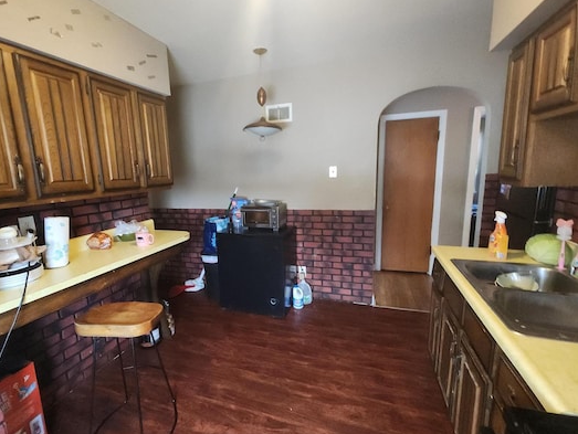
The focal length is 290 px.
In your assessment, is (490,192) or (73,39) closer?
(73,39)

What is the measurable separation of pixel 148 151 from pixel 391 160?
9.83ft

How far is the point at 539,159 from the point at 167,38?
8.71ft

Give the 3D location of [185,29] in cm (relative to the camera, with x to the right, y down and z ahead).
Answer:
(-80, -143, 219)

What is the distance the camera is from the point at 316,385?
190cm

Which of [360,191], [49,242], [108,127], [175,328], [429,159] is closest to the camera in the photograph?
[49,242]

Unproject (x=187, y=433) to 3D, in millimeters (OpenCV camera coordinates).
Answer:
(-564, 1197, 1508)

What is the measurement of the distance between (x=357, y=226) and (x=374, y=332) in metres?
1.02

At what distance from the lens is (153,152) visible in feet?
7.63

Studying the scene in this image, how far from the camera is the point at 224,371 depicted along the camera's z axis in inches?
78.9

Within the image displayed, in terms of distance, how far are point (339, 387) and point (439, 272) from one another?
3.24ft

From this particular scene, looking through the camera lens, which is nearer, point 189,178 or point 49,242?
point 49,242

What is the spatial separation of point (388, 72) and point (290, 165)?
1221 millimetres

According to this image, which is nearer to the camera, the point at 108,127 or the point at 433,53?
the point at 108,127

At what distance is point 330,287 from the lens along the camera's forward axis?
3.15m

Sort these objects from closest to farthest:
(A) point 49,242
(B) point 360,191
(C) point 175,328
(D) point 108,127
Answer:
(A) point 49,242, (D) point 108,127, (C) point 175,328, (B) point 360,191

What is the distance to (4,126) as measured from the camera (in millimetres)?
1292

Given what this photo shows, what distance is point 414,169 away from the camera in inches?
154

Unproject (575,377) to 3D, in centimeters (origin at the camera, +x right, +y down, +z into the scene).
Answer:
(78, 44, 85)

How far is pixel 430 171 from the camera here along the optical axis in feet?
12.7

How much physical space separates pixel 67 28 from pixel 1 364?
6.15ft

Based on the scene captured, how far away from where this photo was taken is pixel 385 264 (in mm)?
4175

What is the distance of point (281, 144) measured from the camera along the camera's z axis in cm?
310
